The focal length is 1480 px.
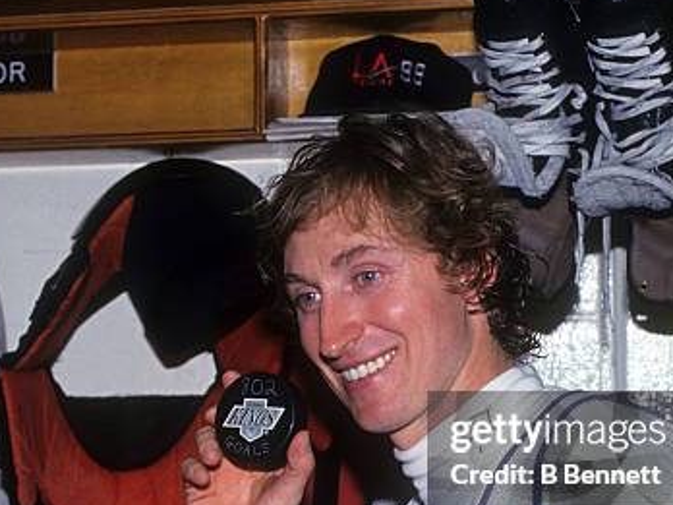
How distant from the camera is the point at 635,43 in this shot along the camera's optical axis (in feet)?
5.03

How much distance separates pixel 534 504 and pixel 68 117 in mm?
1052

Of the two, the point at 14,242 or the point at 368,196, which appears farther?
the point at 14,242

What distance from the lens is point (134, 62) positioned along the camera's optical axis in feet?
6.74

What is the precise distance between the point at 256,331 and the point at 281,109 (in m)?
0.29

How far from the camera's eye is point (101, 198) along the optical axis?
205cm

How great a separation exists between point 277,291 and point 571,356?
1.43 ft

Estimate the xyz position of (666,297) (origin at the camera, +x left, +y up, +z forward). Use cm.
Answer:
(-39, -5, 173)

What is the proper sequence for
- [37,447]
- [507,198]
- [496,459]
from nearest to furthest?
[496,459] < [507,198] < [37,447]

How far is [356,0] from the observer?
6.34 feet

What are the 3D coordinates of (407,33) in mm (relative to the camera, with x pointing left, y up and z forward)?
(-94, 291, 1978)

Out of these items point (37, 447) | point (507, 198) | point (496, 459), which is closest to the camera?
point (496, 459)

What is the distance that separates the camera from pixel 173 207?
6.37 feet

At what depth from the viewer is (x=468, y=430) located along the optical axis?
4.43 feet

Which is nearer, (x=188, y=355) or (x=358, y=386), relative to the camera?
(x=358, y=386)

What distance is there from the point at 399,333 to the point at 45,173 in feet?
2.93

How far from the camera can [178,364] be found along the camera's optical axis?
2.07 metres

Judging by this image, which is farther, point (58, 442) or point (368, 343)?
point (58, 442)

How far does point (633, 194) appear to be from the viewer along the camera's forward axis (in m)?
1.55

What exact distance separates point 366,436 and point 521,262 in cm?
45

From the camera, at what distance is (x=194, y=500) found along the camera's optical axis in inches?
56.7

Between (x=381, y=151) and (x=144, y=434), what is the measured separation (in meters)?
0.75

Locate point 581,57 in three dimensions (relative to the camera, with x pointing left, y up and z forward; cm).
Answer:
(-26, 21, 160)
